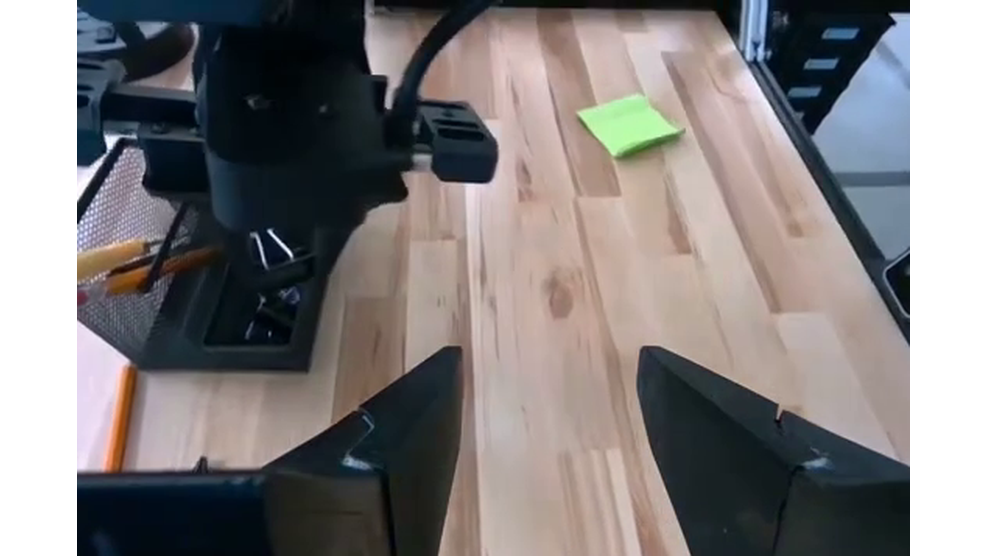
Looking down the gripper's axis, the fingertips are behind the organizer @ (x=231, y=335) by 19.7 cm.
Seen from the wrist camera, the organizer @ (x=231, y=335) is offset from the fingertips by 19.4 cm to the left.
